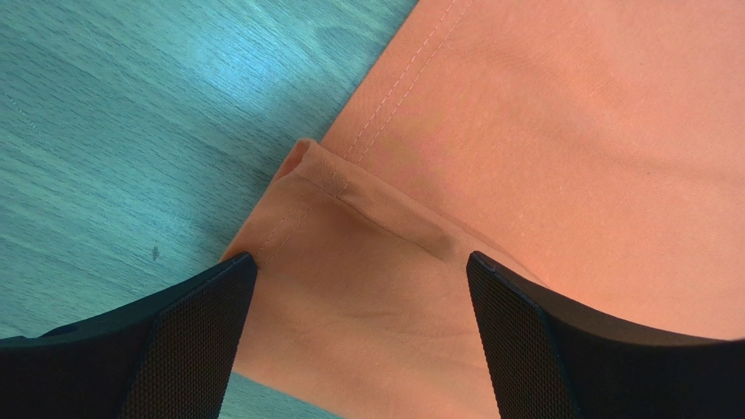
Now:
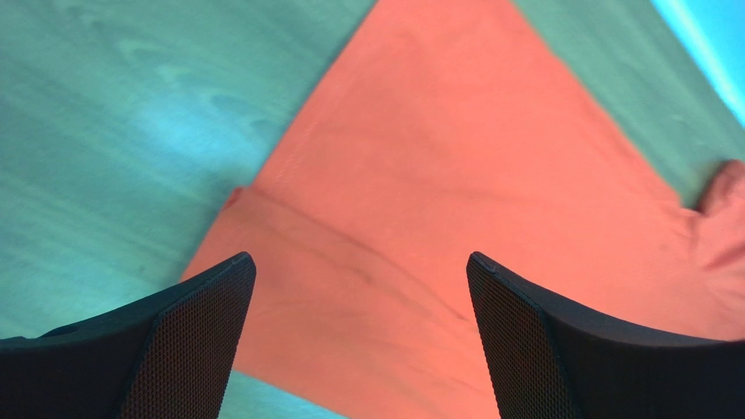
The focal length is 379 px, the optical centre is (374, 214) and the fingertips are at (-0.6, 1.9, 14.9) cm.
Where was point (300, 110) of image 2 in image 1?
[403, 21]
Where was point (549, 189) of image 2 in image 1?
out of view
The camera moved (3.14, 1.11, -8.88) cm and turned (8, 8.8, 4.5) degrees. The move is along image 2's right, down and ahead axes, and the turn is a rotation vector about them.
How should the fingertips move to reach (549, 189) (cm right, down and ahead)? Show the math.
In image 1: out of view, so can't triangulate
Depth ≈ 32.8 cm
Right of the camera = (x - centre x) · depth / focal length = (549 - 374) · 32.8 / 379 = 15.1 cm
Down from the camera = (y - centre y) · depth / focal length = (189 - 214) · 32.8 / 379 = -2.2 cm
From the fingertips = (right, down, depth) - fingertips = (15.1, -2.2, 32.8) - (-0.6, 1.9, 14.9) = (15.7, -4.1, 17.9) cm
Between the fingers? no
